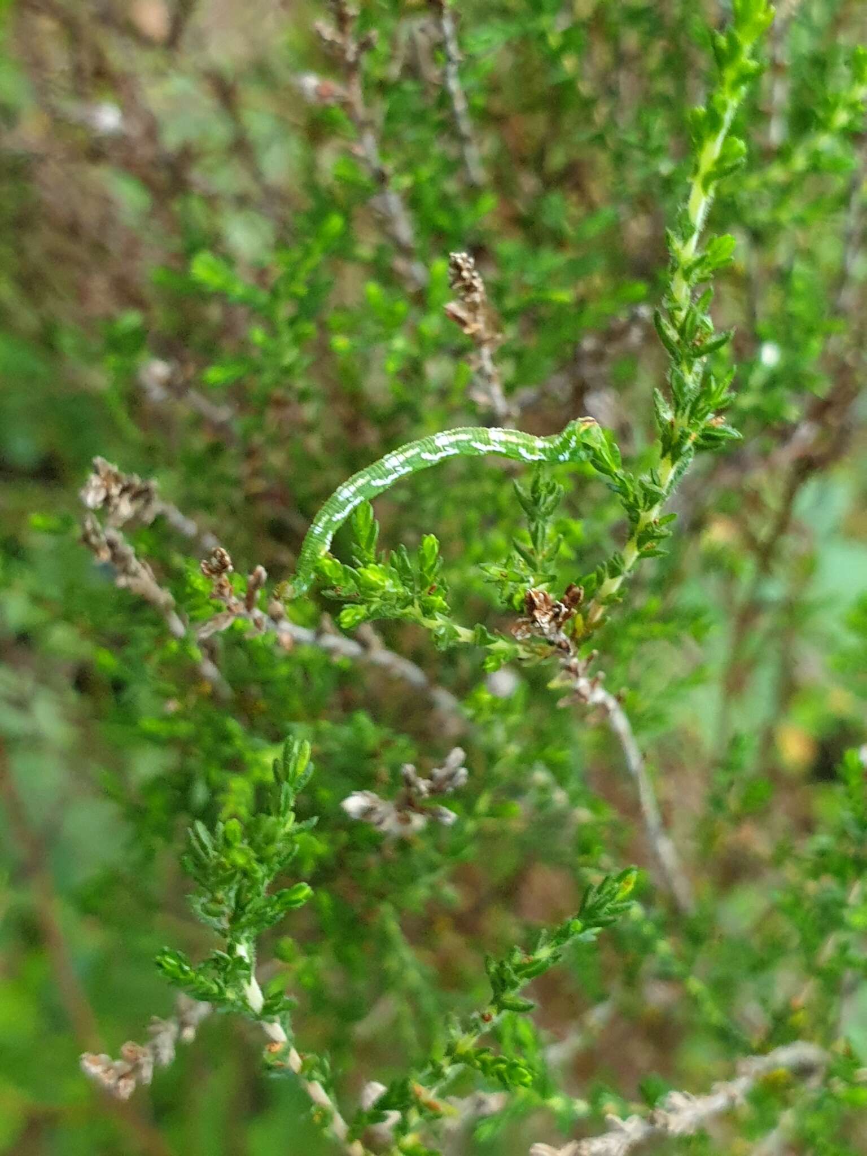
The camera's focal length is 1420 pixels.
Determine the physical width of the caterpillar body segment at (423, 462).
approx. 2 mm
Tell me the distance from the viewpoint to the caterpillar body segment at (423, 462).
approx. 86 mm
